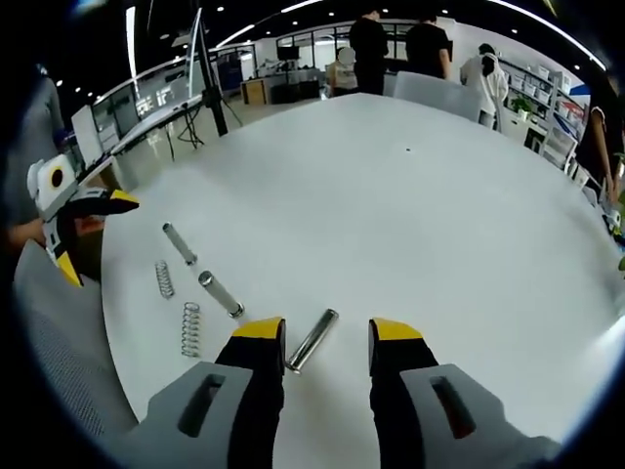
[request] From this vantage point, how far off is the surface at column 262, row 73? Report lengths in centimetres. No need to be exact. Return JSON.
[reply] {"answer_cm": 382}
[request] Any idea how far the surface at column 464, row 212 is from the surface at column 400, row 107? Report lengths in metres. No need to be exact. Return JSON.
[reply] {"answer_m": 0.65}
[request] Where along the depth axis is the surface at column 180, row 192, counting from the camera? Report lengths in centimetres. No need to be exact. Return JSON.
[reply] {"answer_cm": 33}
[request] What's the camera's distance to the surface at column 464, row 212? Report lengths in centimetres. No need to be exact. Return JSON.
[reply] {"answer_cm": 24}
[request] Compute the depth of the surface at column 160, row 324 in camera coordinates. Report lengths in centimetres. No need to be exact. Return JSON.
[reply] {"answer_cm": 15}
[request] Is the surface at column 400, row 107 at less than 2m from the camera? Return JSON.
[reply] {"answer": true}
